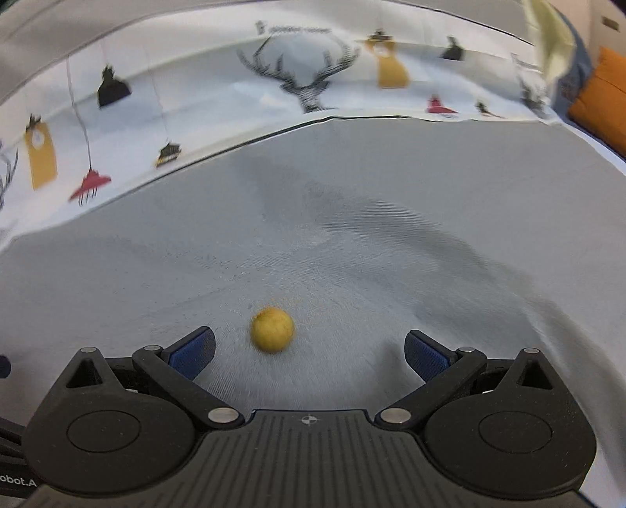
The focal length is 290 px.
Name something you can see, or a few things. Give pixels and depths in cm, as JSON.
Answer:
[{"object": "small yellow round fruit", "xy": [273, 329], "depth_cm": 15.7}]

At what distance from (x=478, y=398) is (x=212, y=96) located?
0.468 meters

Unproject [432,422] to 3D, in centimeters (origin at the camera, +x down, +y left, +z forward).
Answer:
(3.5, -2.6, 5.3)

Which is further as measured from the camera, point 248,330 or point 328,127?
point 328,127

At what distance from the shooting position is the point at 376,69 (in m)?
0.410

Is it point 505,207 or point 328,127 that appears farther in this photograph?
point 328,127

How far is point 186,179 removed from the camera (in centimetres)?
30.3

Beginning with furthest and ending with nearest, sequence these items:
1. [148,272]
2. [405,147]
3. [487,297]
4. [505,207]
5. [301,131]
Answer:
[301,131], [405,147], [505,207], [148,272], [487,297]

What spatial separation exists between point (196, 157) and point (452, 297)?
33.0cm

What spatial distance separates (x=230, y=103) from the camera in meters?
0.386

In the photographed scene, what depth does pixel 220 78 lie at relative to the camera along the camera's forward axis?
363mm

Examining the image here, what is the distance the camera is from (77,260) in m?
0.227

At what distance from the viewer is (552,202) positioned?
0.822ft

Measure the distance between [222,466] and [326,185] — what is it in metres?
0.254

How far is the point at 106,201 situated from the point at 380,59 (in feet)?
1.565

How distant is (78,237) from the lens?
0.829 ft

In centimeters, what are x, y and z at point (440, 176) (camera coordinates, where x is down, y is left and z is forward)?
(-9.1, -13.6, 27.7)

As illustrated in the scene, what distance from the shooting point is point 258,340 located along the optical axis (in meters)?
0.159
